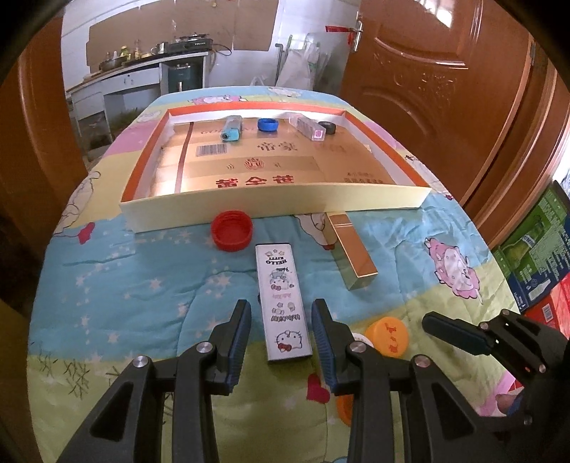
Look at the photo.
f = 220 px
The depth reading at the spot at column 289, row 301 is 5.0 inches.
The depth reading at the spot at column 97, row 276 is 4.7 inches.
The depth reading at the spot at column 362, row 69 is 26.7 inches.
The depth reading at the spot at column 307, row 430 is 3.5 inches.
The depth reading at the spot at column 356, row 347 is 3.0 inches.
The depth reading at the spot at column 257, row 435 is 3.3 inches.
